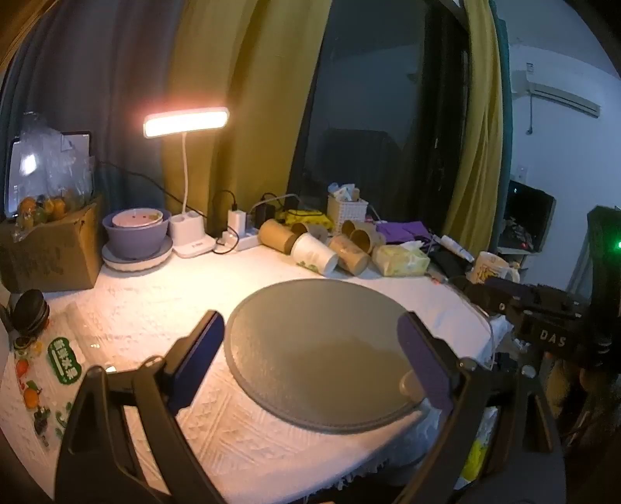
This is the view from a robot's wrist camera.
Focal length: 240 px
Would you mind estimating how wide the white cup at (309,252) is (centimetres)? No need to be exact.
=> about 6 cm
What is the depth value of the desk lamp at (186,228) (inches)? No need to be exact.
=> about 20 in
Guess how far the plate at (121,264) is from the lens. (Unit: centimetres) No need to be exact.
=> about 35 cm
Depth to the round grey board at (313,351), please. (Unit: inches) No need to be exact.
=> about 12 in
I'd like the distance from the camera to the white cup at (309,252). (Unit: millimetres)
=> about 485 mm
